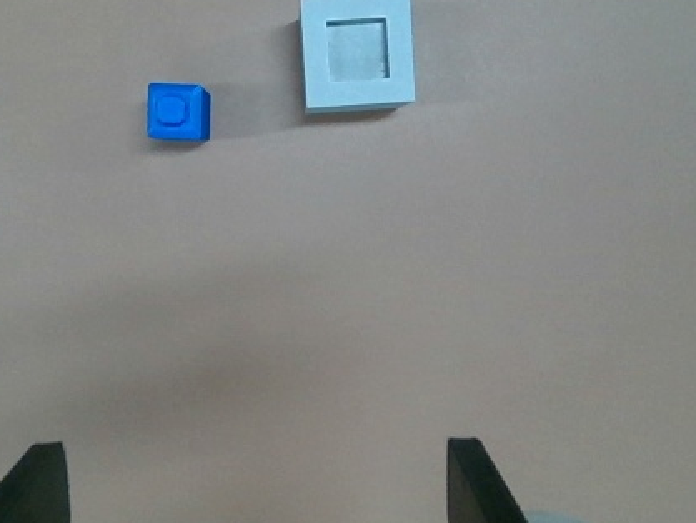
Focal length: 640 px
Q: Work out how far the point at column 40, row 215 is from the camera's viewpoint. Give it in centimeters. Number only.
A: 59.2
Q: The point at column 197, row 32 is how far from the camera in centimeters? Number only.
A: 58.0
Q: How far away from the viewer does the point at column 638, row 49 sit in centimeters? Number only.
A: 62.0
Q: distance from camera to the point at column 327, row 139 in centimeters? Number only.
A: 60.7
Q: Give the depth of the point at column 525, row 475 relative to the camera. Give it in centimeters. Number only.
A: 67.7
